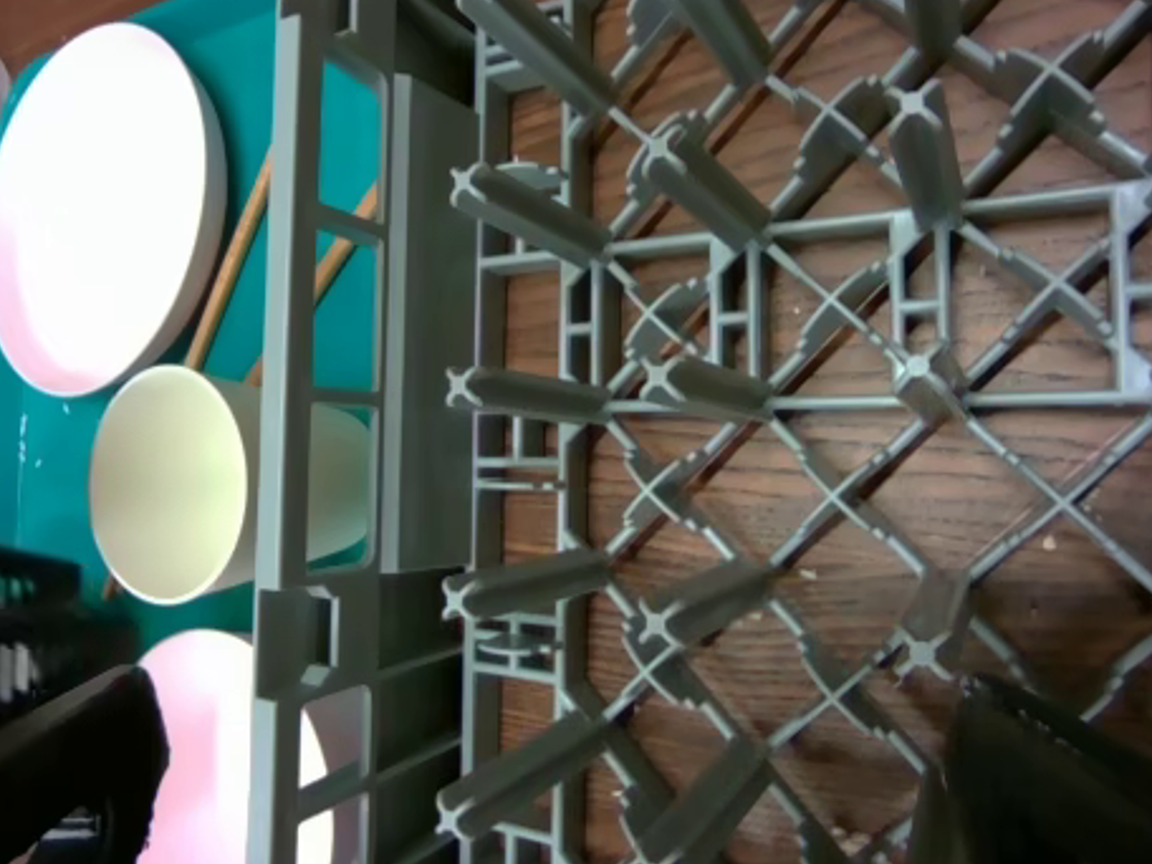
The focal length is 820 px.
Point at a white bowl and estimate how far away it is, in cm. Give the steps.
Position in the image: (107, 193)
Endpoints: (64, 394), (145, 29)
Apparent span = √((145 − 64)² + (394 − 29)²) = 374 px
Physical span ≈ 18.4 cm
Depth = focal length × physical span / apparent span = 820 × 18.4 / 374 = 40.3 cm
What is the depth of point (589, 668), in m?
0.28
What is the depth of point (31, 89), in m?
0.43
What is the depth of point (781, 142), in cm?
25.7
